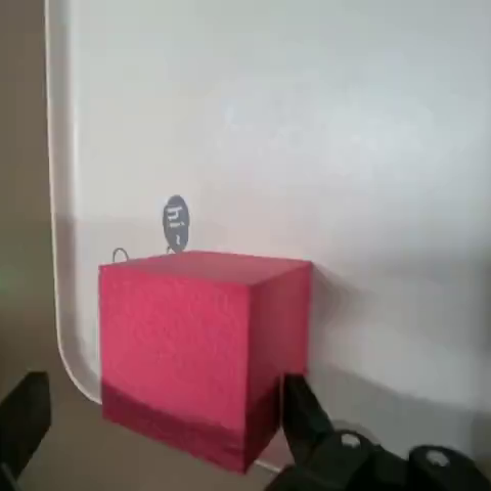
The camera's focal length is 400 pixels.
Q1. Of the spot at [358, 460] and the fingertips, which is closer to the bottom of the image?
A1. The spot at [358, 460] is closer to the bottom edge than the fingertips.

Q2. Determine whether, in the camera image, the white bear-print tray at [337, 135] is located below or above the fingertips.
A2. The white bear-print tray at [337, 135] appears above the fingertips in the camera image.

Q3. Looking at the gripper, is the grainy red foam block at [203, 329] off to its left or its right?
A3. Right!

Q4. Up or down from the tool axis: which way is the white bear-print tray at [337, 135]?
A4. The gripper should go up.

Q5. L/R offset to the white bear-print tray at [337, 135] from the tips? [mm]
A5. About 65 millimetres right, I think.

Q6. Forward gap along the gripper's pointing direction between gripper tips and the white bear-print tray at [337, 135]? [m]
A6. Roughly 0.011 metres.

